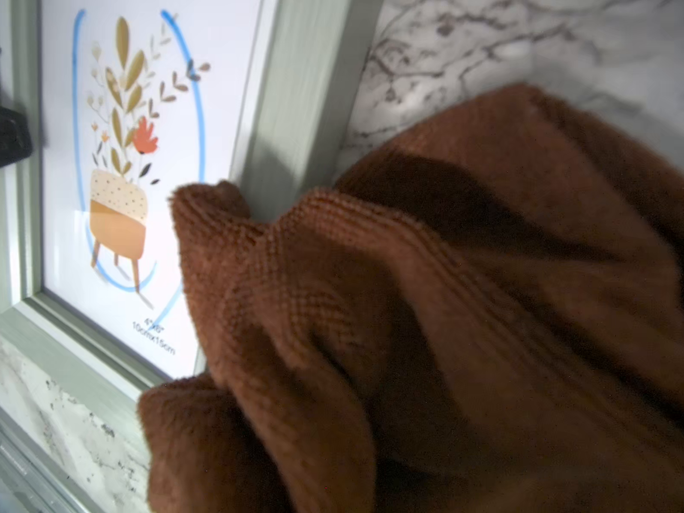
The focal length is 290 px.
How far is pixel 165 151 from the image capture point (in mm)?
94

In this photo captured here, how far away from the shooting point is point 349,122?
78 millimetres

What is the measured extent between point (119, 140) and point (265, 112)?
0.225 feet

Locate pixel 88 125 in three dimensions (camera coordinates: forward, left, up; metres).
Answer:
(0.103, 0.102, 0.049)

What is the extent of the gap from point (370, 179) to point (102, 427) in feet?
0.628

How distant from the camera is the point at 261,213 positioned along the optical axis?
0.083 m

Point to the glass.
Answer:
(196, 88)

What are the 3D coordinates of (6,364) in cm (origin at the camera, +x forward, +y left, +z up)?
(17.3, 23.2, -7.0)

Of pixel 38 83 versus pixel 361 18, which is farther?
pixel 38 83

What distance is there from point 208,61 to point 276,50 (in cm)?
2.7

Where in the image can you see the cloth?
[440,310]

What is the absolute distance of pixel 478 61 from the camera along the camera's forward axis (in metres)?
0.067

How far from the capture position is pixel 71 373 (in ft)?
0.423

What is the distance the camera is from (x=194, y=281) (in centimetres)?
6.7

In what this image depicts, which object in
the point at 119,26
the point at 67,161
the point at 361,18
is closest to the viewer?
the point at 361,18

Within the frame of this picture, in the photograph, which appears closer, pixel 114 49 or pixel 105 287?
pixel 114 49

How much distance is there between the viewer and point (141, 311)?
0.380 feet

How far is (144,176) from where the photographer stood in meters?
0.099

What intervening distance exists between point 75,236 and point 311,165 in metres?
0.124
